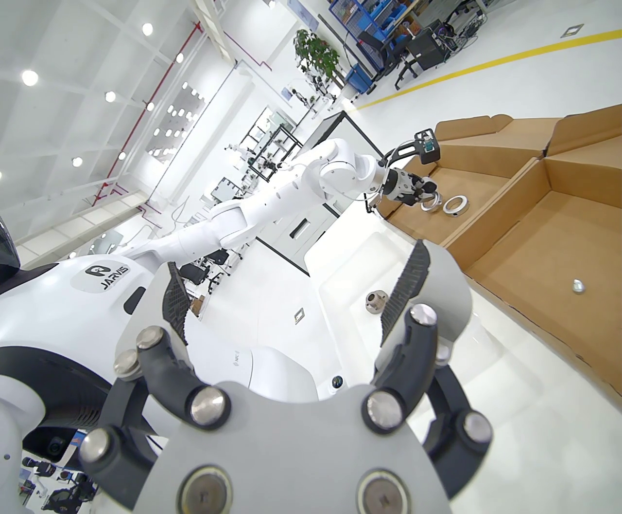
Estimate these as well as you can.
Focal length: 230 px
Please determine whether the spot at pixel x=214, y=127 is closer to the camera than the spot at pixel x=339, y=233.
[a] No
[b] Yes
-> [a]
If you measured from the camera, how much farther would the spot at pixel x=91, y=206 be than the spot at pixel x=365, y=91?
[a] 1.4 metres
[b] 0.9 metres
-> [a]
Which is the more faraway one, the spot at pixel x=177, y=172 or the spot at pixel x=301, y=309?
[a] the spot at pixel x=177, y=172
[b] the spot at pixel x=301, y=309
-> [a]
